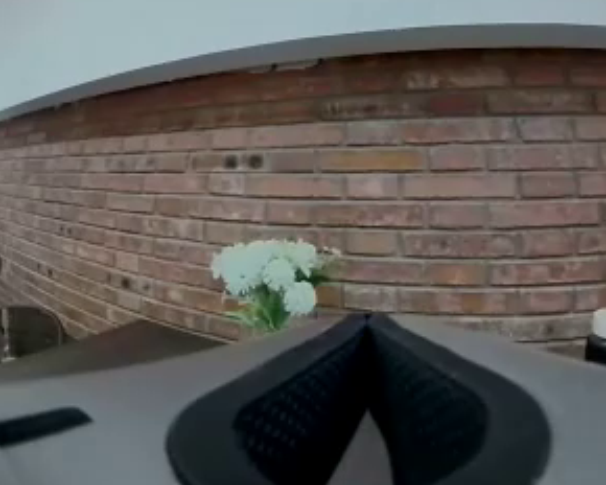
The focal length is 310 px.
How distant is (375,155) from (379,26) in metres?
0.258

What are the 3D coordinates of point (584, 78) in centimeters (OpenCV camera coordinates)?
(55.8, -30.2, 41.7)

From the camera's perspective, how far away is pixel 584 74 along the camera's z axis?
41.5cm

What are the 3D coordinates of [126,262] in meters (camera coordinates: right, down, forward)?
(-0.528, 0.076, 0.940)

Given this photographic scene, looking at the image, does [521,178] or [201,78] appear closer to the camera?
[521,178]

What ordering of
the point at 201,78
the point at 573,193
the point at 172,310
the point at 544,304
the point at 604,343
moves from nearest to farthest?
the point at 604,343
the point at 573,193
the point at 544,304
the point at 201,78
the point at 172,310

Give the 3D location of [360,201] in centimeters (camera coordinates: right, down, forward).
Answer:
(11.7, -8.1, 64.0)

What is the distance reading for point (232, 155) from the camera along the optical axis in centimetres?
75.2

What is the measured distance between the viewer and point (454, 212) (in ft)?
1.859

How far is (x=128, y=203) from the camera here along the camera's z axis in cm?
91.7

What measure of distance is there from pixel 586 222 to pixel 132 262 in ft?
3.731

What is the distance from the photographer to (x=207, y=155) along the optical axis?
0.782m

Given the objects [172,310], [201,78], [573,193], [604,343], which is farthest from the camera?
[172,310]

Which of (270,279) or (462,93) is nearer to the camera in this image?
(270,279)

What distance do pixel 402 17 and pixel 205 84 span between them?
1.805ft

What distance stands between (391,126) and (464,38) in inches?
8.95

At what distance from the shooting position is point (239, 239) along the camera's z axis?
0.765m

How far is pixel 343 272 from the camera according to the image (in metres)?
0.672

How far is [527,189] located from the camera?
503 mm

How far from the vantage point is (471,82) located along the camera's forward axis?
51.5 centimetres

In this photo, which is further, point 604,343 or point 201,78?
point 201,78

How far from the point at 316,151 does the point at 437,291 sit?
1.268ft

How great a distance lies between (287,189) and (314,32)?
33.7 cm
